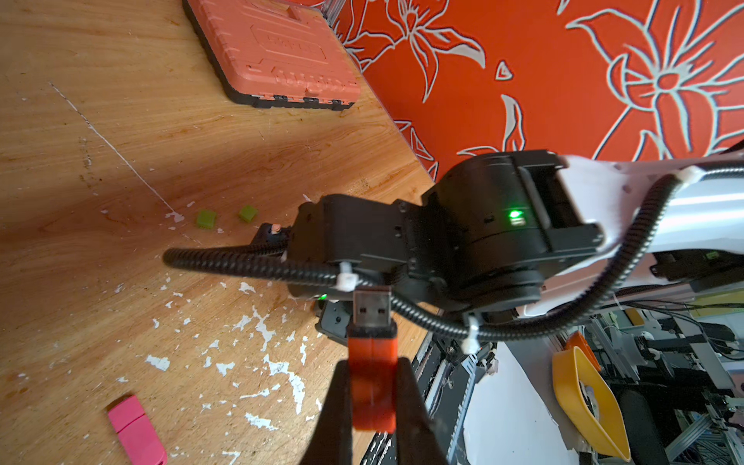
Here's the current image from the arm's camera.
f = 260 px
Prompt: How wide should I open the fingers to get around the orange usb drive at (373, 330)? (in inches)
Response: Close to 0.6 in.

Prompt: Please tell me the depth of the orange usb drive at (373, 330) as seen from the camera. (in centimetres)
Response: About 8.5 cm.

